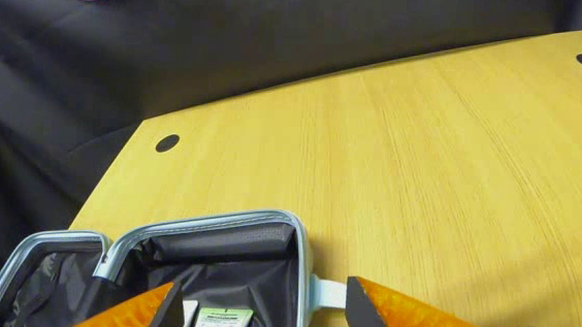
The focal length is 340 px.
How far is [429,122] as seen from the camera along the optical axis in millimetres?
472

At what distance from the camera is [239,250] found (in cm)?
33.5

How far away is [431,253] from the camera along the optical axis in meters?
0.314

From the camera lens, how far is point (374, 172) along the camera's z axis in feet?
1.400

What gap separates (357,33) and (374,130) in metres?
0.235

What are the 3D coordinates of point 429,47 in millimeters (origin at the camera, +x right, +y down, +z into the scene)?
(289, -260, 594)

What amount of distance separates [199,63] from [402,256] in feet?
1.725

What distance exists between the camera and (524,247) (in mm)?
277

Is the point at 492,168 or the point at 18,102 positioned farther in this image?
the point at 18,102

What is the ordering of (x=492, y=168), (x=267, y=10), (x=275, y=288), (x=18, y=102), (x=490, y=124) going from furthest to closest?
(x=18, y=102) > (x=267, y=10) > (x=490, y=124) > (x=492, y=168) > (x=275, y=288)

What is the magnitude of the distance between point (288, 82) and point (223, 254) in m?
0.440

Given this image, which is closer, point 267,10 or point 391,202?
point 391,202

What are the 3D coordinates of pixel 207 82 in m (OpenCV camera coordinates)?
(-0.167, -0.188, 0.635)

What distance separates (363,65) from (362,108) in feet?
0.562

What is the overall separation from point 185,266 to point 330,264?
170 millimetres

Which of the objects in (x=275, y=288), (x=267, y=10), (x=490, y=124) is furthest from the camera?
(x=267, y=10)

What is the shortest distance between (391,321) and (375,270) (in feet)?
0.736

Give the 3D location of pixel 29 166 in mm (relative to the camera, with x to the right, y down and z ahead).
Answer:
(-676, 22, 661)

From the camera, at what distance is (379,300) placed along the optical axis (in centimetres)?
12.6

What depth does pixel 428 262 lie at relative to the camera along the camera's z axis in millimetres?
308

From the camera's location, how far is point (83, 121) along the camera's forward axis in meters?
0.680

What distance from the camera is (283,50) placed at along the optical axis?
0.593 metres

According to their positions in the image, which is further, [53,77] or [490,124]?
[53,77]
